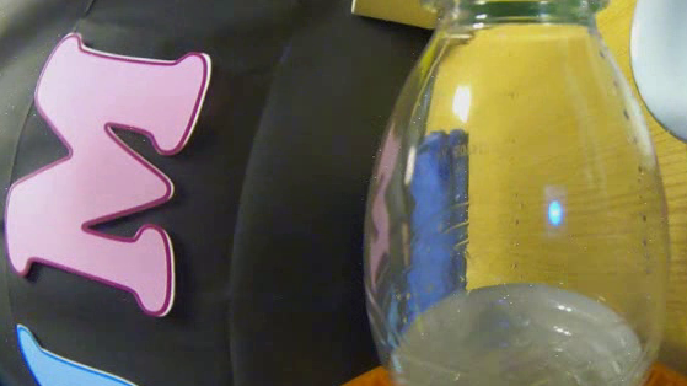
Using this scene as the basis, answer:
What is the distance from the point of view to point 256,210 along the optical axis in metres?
0.491

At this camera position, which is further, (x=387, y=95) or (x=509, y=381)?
(x=387, y=95)

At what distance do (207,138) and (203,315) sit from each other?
0.794ft

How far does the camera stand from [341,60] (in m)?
0.563

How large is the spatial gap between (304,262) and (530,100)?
0.451 m

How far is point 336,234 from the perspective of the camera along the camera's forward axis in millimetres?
504

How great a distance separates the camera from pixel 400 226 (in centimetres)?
7.3

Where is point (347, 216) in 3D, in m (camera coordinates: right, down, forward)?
(0.004, 0.035, 0.512)

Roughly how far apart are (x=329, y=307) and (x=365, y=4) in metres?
0.488

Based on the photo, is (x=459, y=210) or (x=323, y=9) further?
(x=323, y=9)

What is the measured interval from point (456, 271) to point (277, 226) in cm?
44.0

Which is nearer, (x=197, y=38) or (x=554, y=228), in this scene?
(x=554, y=228)

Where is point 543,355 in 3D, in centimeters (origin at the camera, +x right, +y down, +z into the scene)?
(3.4, 3.6, 6.2)

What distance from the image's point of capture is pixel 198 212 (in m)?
0.473

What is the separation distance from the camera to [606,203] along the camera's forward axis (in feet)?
0.188

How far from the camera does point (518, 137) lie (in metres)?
0.060

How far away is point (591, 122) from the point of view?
0.188ft
